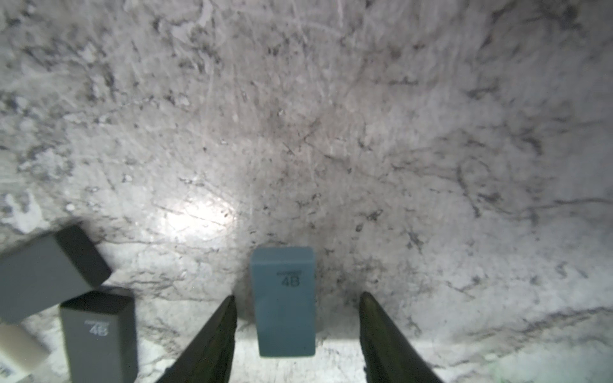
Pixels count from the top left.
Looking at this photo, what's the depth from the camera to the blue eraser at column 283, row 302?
Close to 0.085 meters.
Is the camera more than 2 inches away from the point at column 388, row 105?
yes
